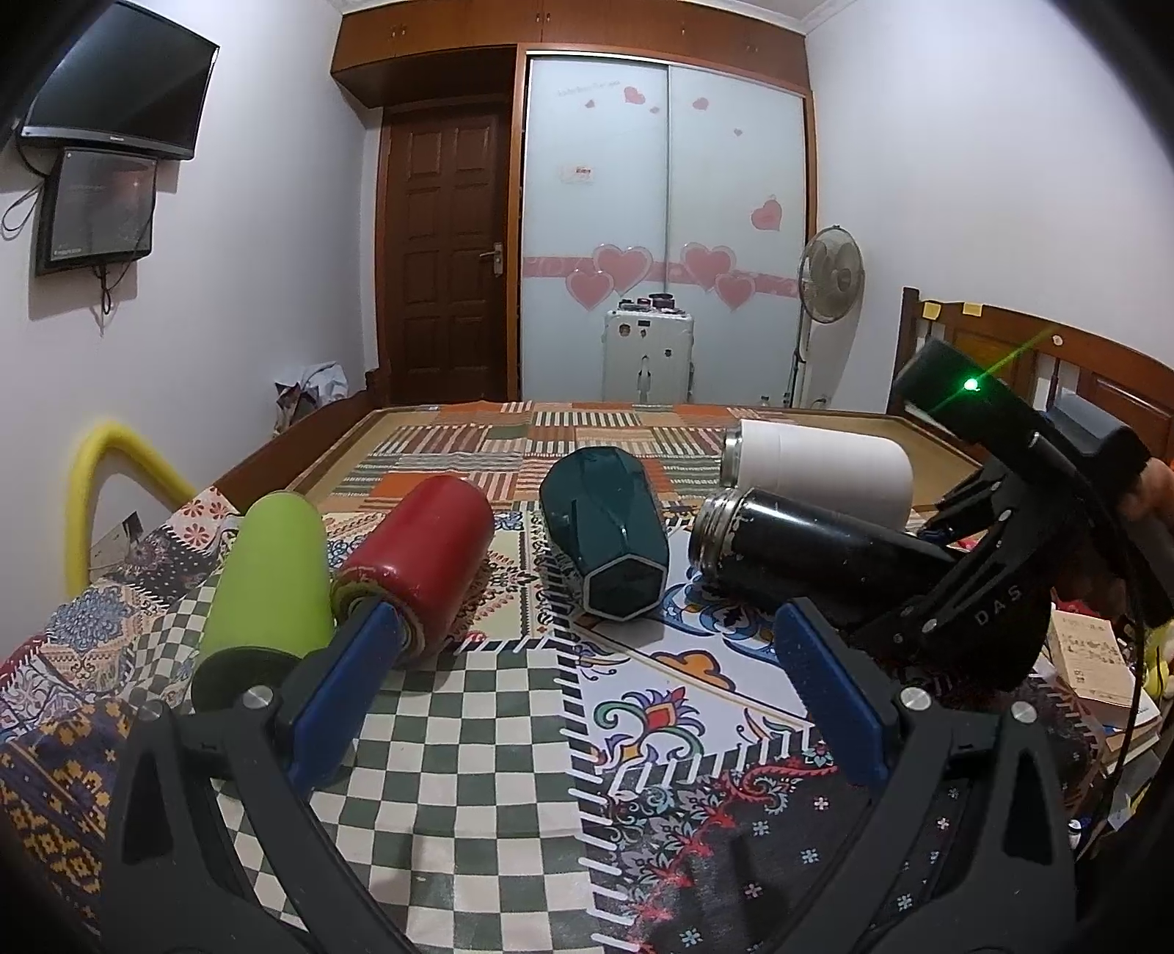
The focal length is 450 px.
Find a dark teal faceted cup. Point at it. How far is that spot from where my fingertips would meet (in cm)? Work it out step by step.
Where the fingertips would meet: at (585, 593), depth ~ 13.1 cm
Dark teal faceted cup: at (608, 536), depth ~ 21.5 cm
Forward = object depth - fingertip depth = 21.5 - 13.1 = 8.4 cm
Right of the fingertips ~ 1.1 cm
Down from the fingertips ~ -0.5 cm
Total distance = sqrt(forward**2 + right**2 + down**2) = sqrt(8.4**2 + 1.1**2 + (-0.5)**2) = 8.5 cm
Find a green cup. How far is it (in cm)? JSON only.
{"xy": [265, 588], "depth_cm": 14.7}
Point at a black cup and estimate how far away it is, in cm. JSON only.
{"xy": [806, 551], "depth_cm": 20.5}
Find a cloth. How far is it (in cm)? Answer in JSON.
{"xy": [478, 771], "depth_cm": 14.0}
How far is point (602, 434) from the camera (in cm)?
111.2
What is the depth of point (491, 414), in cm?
125.3
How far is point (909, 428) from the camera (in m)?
1.35
